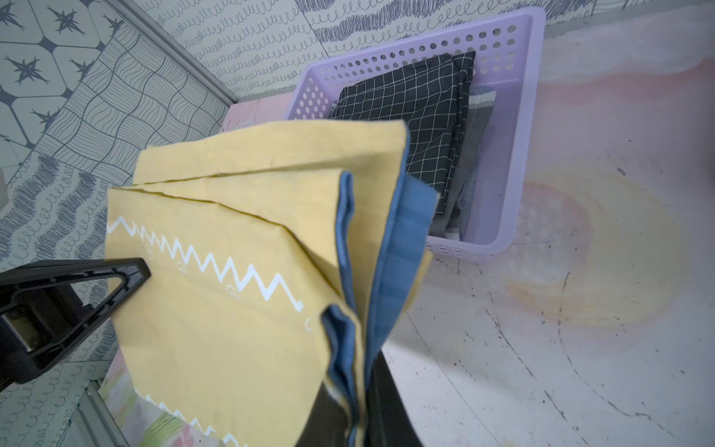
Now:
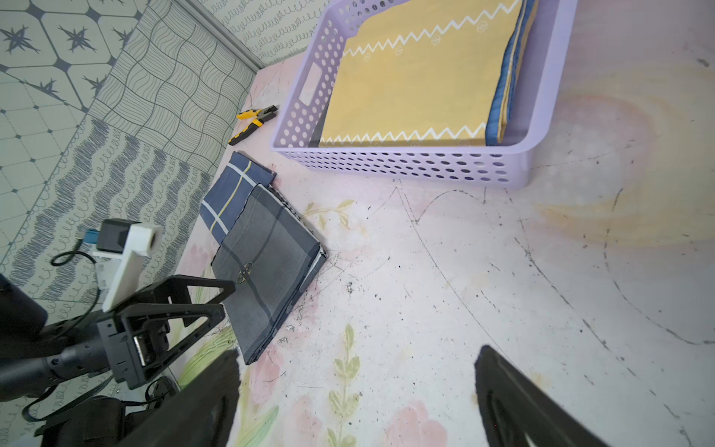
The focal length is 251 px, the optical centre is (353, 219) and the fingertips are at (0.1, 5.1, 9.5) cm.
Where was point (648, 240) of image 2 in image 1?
[591, 320]
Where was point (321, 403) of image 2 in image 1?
out of view
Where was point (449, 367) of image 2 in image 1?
[432, 435]
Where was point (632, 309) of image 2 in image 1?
[582, 382]
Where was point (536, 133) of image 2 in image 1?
[504, 238]
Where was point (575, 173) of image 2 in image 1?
[533, 253]
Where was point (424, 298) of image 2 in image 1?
[407, 364]
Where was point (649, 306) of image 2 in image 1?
[595, 380]
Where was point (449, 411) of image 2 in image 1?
out of view
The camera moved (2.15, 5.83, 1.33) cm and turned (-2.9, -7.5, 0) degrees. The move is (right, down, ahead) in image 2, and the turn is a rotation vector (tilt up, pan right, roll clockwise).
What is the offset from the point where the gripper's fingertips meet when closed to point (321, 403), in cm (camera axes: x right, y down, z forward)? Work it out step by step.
Same point in image 1: out of view, so can't triangulate
Depth by eye ~ 28.9 cm
Right of the camera ~ -3.7 cm
Down from the camera ~ 19.8 cm
From the fingertips = (right, down, depth) - fingertips = (-3.7, 19.8, 28.9) - (0.1, 5.1, 9.5) = (-3.8, 14.7, 19.4) cm
Between the fingers? no
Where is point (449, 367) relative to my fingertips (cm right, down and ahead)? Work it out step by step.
Same point in image 1: (432, 435)
Lens distortion: small, but non-square pixels can throw off triangulation
Depth by eye ~ 22.8 cm
Right of the camera ~ 8.7 cm
Down from the camera ~ 12.5 cm
From the fingertips = (right, down, depth) - fingertips = (8.7, 12.5, 22.8) - (0.1, 5.1, 9.5) = (8.6, 7.4, 13.3) cm
Between the fingers? no
